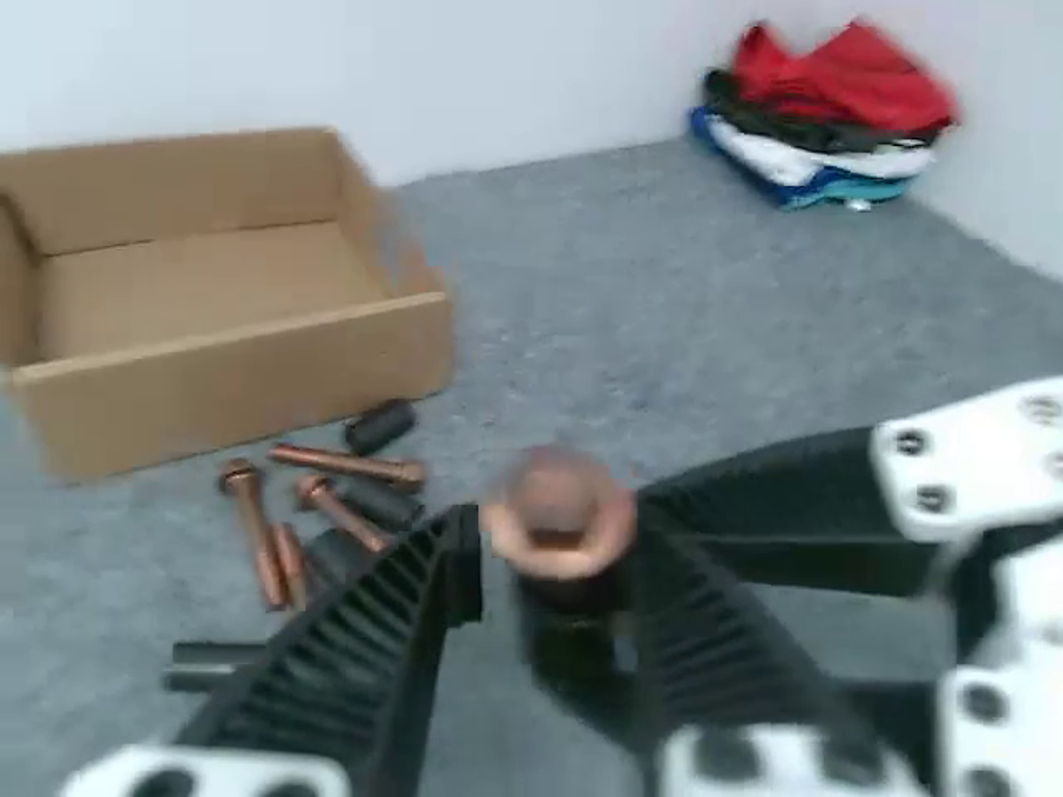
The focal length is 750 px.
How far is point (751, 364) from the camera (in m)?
0.453
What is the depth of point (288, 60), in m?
0.474
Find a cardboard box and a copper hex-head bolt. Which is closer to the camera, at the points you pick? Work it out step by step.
Cardboard box: at (211, 291), depth ≈ 42.1 cm
Copper hex-head bolt: at (404, 472), depth ≈ 34.7 cm
Depths: 34.7 < 42.1
Closer to the camera: copper hex-head bolt
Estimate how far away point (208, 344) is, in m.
0.320
